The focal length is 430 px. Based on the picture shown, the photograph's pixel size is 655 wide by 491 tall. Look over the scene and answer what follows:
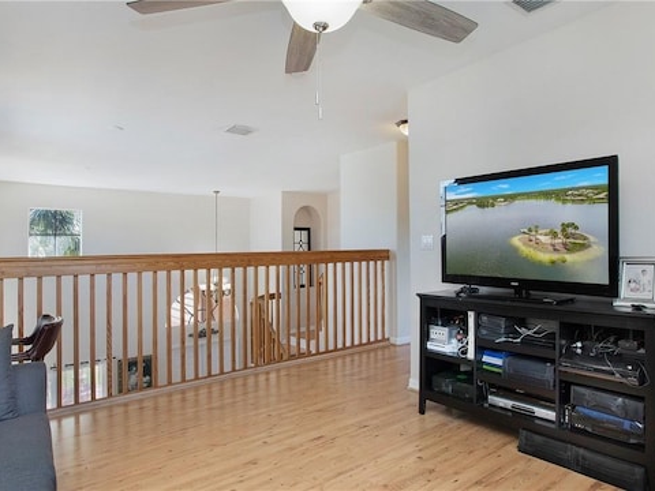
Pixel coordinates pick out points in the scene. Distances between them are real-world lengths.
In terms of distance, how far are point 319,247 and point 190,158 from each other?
14.6 ft

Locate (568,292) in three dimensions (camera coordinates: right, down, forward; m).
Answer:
(1.31, 0.26, 2.41)

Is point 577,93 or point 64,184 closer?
point 577,93

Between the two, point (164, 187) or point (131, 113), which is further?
point (164, 187)

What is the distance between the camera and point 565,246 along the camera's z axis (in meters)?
2.41

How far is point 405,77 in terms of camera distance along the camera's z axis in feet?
10.8

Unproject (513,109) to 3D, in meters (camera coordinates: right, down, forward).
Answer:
(1.23, -0.90, 2.90)

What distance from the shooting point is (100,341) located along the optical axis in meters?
8.26

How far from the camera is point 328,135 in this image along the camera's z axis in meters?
4.97

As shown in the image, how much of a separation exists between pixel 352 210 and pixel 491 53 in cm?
316

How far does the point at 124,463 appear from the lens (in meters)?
2.29

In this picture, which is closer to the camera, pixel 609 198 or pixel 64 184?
pixel 609 198

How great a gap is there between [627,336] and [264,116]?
337 centimetres

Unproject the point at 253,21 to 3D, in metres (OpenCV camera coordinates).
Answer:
(-0.43, -1.29, 2.48)

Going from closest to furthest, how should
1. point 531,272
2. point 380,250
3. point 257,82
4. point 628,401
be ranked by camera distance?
point 628,401 → point 531,272 → point 257,82 → point 380,250

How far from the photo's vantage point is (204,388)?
3.53 m

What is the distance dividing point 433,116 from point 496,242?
3.97ft

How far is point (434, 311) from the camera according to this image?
304 cm

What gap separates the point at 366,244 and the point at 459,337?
298 cm

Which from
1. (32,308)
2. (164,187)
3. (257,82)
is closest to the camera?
(257,82)

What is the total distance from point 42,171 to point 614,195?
7489 millimetres

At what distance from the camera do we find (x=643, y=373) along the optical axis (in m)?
2.04

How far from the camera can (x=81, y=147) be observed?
17.3 ft
